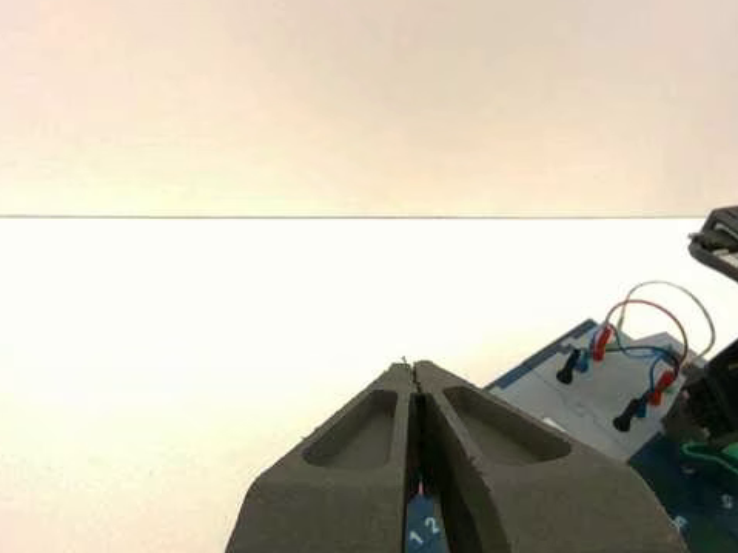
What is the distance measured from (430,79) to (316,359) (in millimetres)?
317

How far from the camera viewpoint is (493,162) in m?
0.779

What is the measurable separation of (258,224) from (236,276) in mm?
94

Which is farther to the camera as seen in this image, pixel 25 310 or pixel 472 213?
pixel 472 213

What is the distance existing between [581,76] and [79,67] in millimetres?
517

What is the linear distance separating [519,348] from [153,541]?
1.217 feet

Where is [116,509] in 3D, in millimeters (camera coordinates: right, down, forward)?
(-181, 167, 477)

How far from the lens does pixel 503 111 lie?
2.418ft

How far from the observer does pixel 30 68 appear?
0.629 metres

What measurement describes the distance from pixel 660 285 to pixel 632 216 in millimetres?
141

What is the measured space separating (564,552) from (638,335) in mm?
662

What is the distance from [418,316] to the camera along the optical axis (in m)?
0.675

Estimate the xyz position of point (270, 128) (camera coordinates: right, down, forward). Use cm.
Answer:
(-10.4, -15.7, 70.7)

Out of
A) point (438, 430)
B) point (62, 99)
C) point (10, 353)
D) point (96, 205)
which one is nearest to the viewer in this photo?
point (438, 430)

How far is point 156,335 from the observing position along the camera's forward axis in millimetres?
612

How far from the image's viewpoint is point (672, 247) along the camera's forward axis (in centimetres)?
82.5

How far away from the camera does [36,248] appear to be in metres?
0.683

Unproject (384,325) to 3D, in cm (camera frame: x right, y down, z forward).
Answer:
(1.5, 4.9, 65.8)

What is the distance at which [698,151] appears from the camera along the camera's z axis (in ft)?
2.693

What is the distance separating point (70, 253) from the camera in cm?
68.4

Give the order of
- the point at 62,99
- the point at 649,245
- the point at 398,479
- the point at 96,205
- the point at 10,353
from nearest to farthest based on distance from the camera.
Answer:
the point at 398,479 → the point at 10,353 → the point at 62,99 → the point at 96,205 → the point at 649,245

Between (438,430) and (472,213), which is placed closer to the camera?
(438,430)

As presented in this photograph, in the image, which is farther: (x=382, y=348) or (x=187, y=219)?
(x=187, y=219)
